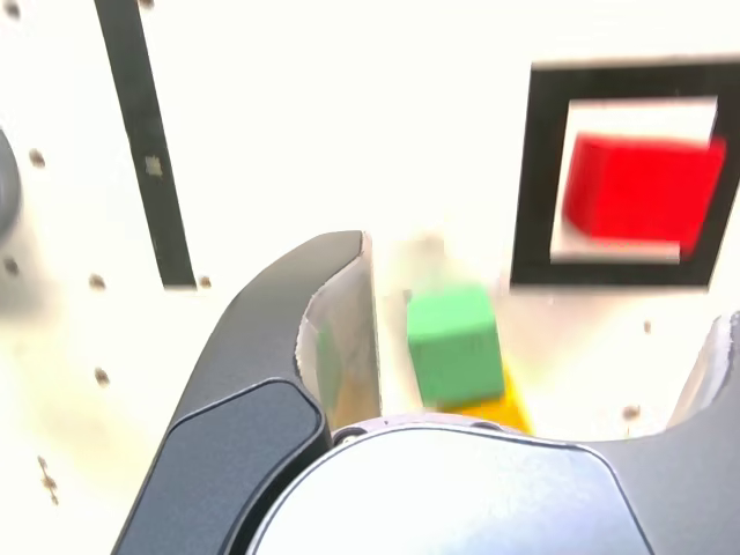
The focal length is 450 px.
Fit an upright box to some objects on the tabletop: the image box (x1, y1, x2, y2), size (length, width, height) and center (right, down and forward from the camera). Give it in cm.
red cube: [564, 134, 725, 256], [4.3, 4.1, 4.0], [11.0, -3.8, 19.0] cm

